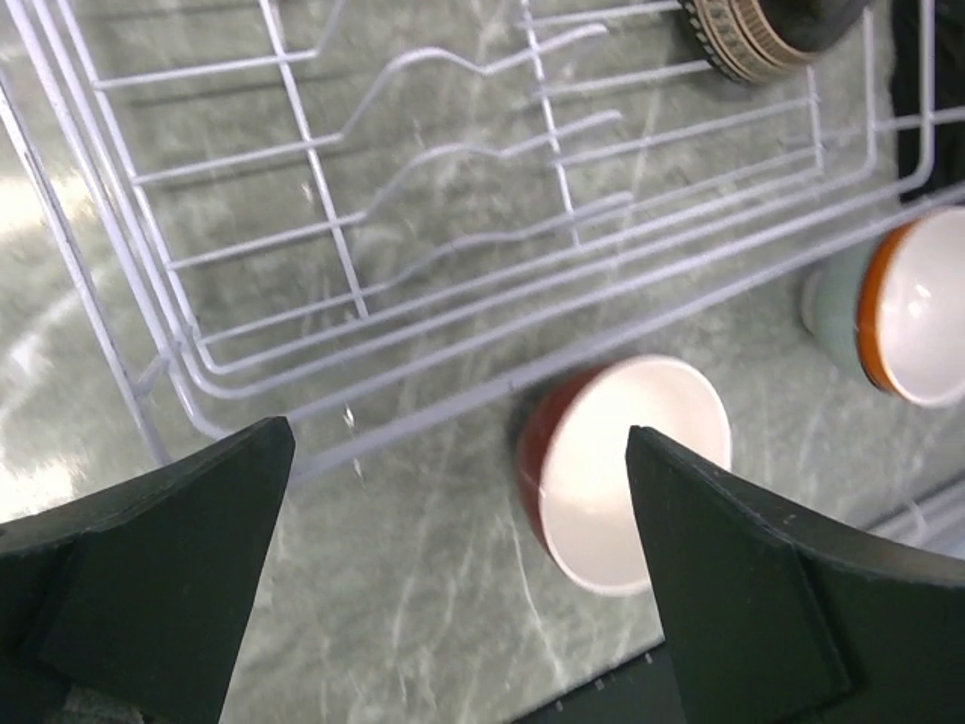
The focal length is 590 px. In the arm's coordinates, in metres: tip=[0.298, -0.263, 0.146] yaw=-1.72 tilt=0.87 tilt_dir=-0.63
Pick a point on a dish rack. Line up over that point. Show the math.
Dish rack: at (343, 305)
Where the gripper would land: (326, 368)
Error right in the image ≈ 0.008 m
Error up in the image ≈ 0.027 m
Image right, in the arm's axes = (cos(yaw), sin(yaw)) = (cos(-1.72), sin(-1.72)) = (-0.149, -0.989)
Image up, in the arm's axes = (-sin(yaw), cos(yaw)) = (0.989, -0.149)
Move = error right × image right + error up × image up = 0.008 × (-0.149, -0.989) + 0.027 × (0.989, -0.149) = (0.026, -0.012) m
Target = tip + move = (0.298, -0.263) + (0.026, -0.012) = (0.324, -0.275) m
Length of the move = √(0.026² + (-0.012)²) = 0.029 m
Lined up to begin with (within 0.02 m)? 0.029 ≥ 0.02, so no
